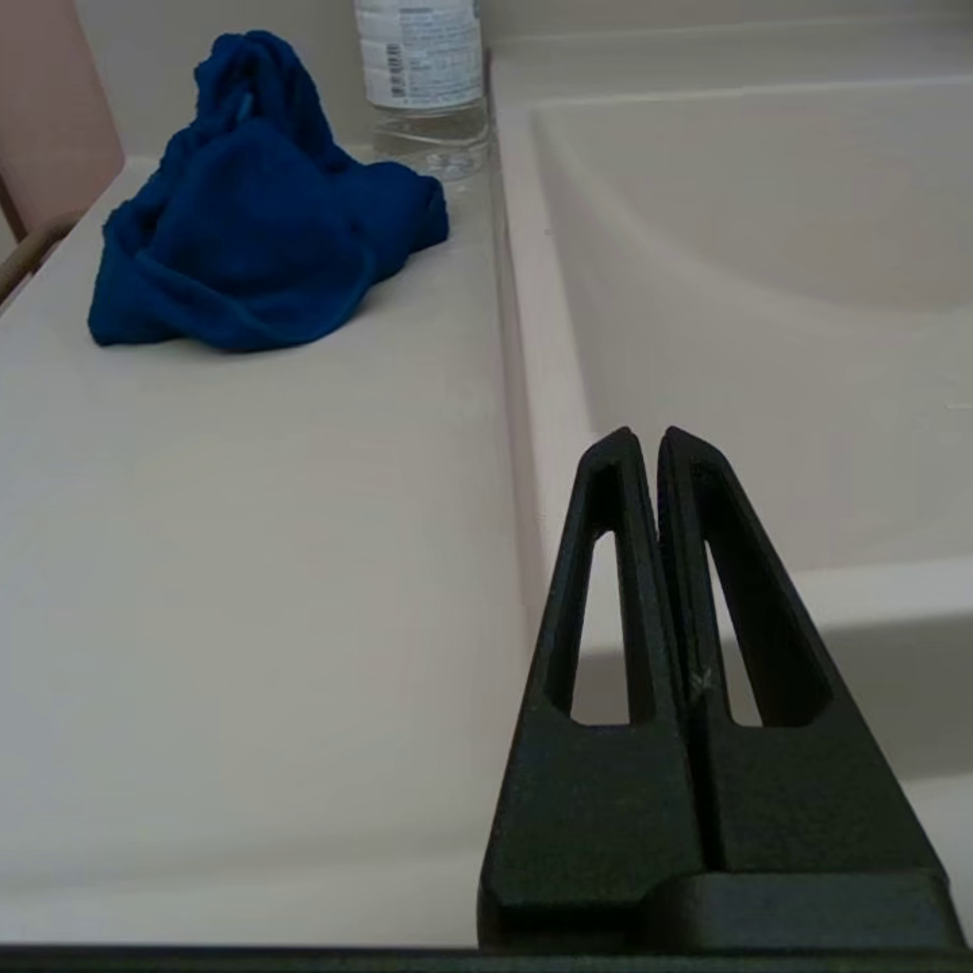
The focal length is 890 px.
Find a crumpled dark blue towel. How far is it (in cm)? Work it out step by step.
Pixel: (253, 223)
Opposite edges: (160, 164), (339, 328)
Apparent size = √((339 − 160)² + (328 − 164)²) = 243 px
Real size ≈ 9.3 cm
Depth = focal length × real size ÷ apparent size = 890 × 9.3 ÷ 243 = 34.1 cm
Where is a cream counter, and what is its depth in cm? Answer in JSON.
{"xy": [112, 541], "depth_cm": 26.8}
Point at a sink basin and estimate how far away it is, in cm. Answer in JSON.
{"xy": [854, 272], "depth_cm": 46.4}
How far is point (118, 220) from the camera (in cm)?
34.1
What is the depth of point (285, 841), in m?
0.19
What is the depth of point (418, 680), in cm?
22.6
